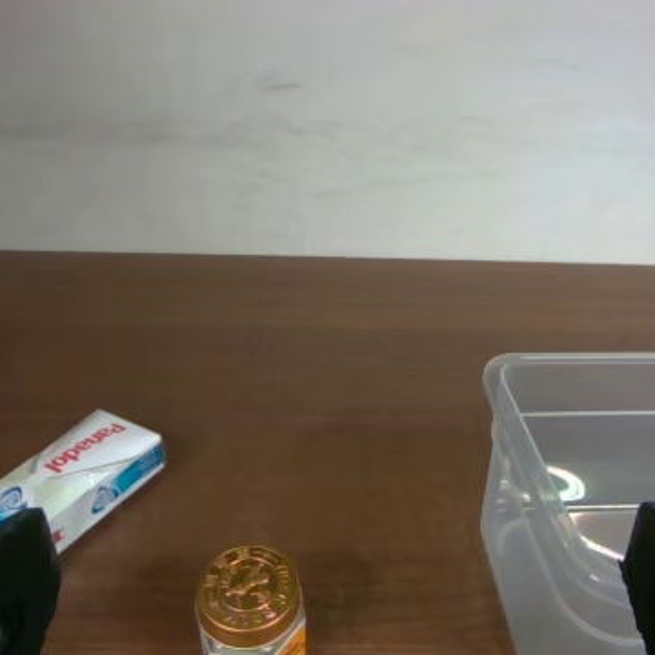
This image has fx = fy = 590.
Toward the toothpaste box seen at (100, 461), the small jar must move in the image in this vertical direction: up.
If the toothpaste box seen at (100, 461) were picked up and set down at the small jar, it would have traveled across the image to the right.
